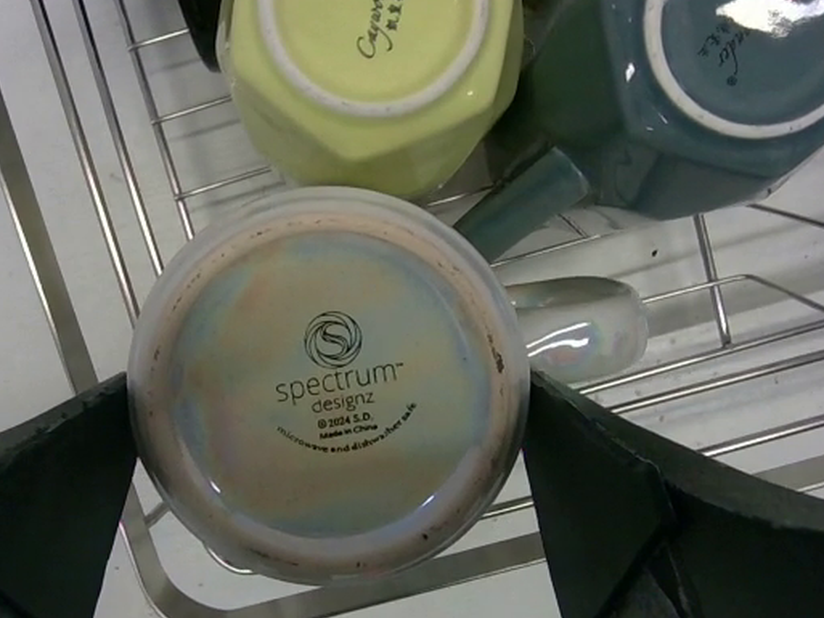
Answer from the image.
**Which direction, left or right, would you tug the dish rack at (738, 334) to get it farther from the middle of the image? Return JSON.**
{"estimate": "right"}

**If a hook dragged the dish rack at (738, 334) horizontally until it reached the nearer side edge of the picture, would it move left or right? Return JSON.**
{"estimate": "right"}

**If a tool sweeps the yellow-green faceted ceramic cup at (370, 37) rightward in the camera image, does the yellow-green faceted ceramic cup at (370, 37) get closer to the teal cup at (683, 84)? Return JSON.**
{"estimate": "yes"}

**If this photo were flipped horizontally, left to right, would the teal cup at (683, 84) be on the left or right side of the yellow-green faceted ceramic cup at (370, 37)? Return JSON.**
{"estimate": "left"}

